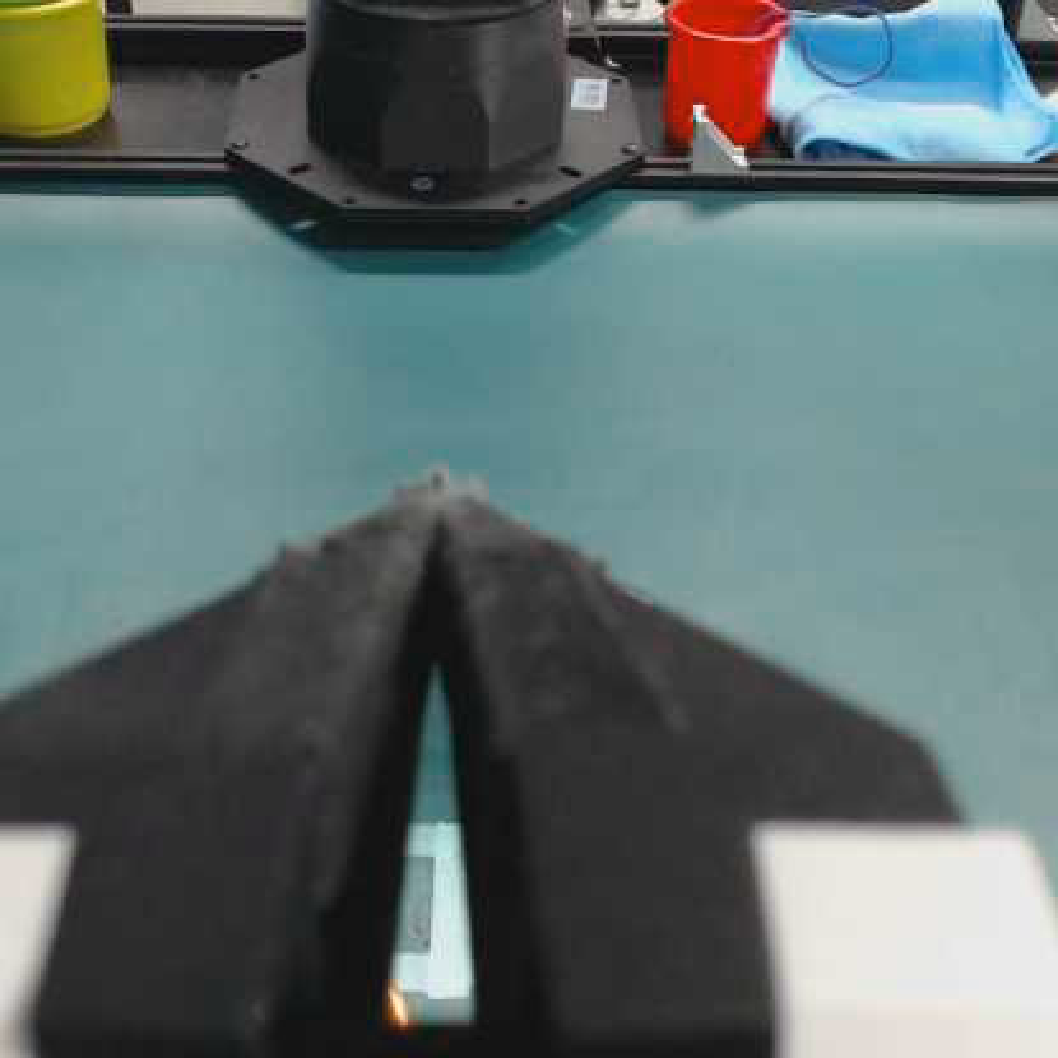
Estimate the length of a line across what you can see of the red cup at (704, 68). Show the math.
Real size: about 5.7 cm
Edges: (666, 68), (771, 68)
Apparent size = 771 - 666 = 105 px
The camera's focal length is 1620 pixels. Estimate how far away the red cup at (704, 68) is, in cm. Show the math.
Depth = focal length * real size / apparent size = 1620 * 5.7 / 105 = 87.9 cm
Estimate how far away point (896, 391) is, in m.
0.69
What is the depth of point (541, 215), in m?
0.81
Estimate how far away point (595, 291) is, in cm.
76.6
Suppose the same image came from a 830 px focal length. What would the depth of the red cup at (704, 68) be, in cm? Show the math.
Depth = focal length * real size / apparent size = 830 * 5.7 / 105 = 45.1 cm
